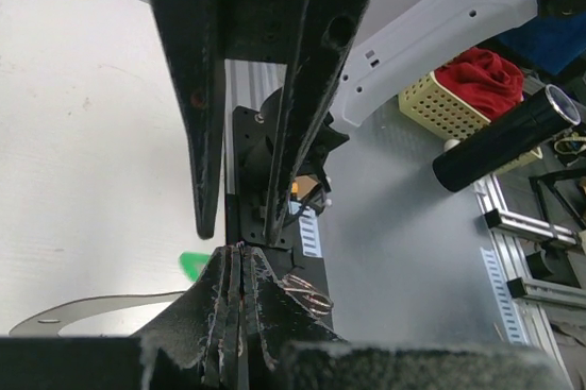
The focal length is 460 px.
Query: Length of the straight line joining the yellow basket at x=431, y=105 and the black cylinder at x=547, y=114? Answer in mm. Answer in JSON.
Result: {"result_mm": 189}
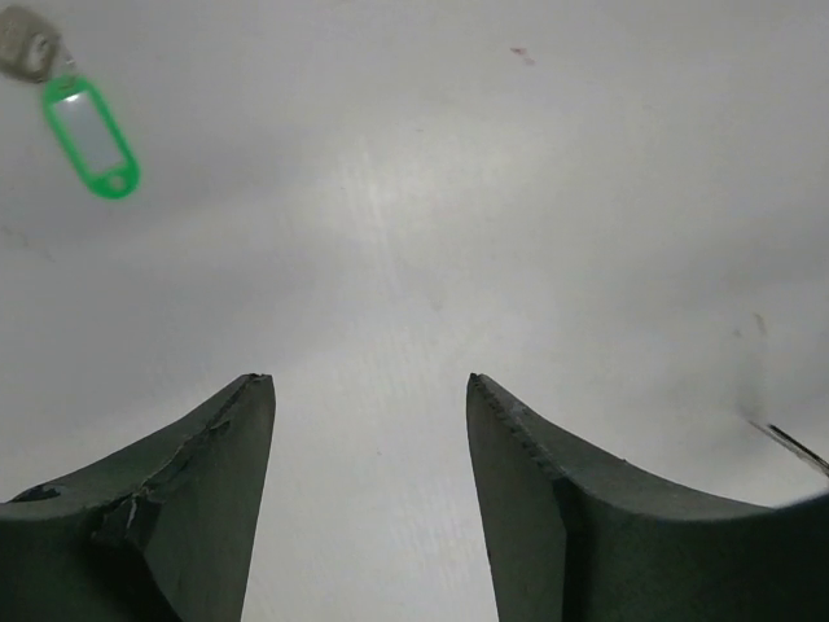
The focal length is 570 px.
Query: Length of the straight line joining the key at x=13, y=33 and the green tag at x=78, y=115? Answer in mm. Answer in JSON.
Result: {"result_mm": 35}
